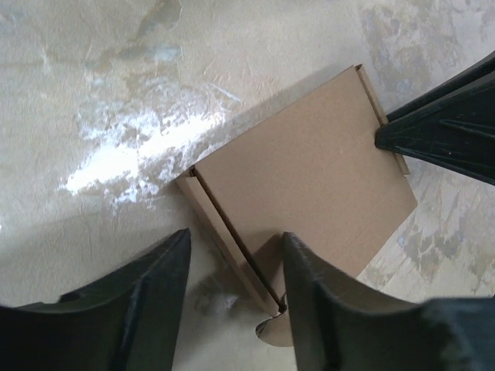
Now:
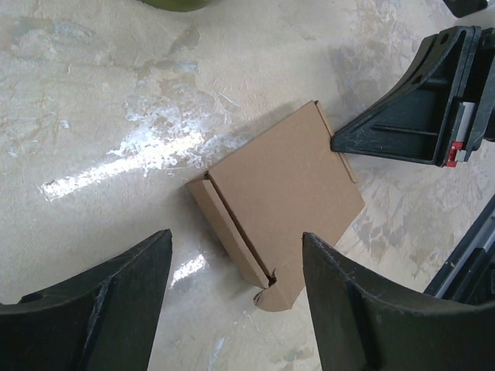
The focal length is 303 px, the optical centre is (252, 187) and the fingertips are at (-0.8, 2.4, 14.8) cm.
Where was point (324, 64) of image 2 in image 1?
[354, 31]
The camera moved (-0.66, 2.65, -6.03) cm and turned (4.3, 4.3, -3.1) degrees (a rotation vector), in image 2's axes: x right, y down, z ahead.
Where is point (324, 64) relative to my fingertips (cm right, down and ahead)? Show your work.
In image 1: (354, 31)
Lens distortion: small
Without the rotation = (354, 31) rotated by (-4.3, -4.3, 3.1) degrees = (333, 67)
Shift in x = 333 - 324 = 9 px, too small to triangulate
Estimated depth ≈ 30.2 cm
Right of the camera = (x - centre x) × depth / focal length = (324 - 252) × 30.2 / 303 = 7.2 cm
Down from the camera = (y - centre y) × depth / focal length = (64 - 187) × 30.2 / 303 = -12.3 cm
Offset = (right, down, depth) - fingertips = (7.2, -12.3, 30.2) - (-0.8, 2.4, 14.8) = (8.0, -14.7, 15.4) cm
Is that point where the fingertips would close? no
